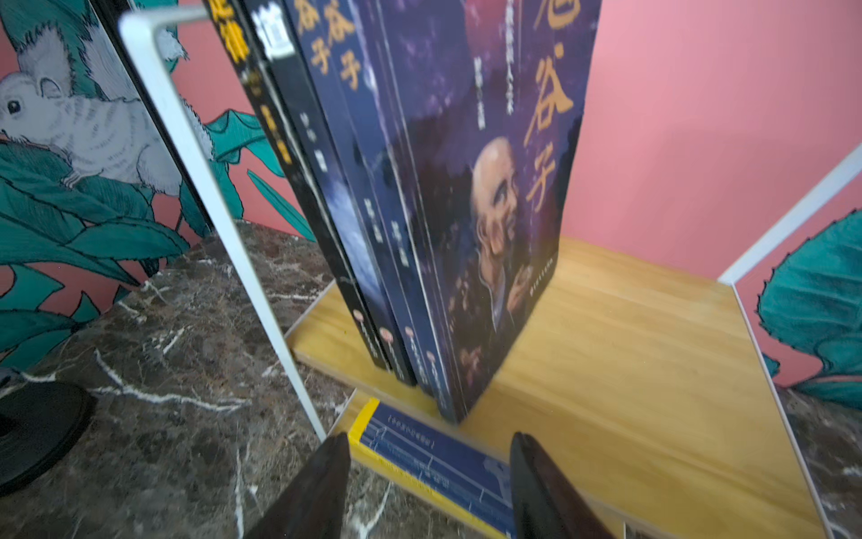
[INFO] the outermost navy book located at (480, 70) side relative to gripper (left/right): right
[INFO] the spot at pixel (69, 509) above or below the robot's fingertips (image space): below
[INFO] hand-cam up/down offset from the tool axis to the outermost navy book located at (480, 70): up: 10.1 cm
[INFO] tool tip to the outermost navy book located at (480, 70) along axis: 6.4 cm
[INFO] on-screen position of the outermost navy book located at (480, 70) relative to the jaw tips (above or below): above
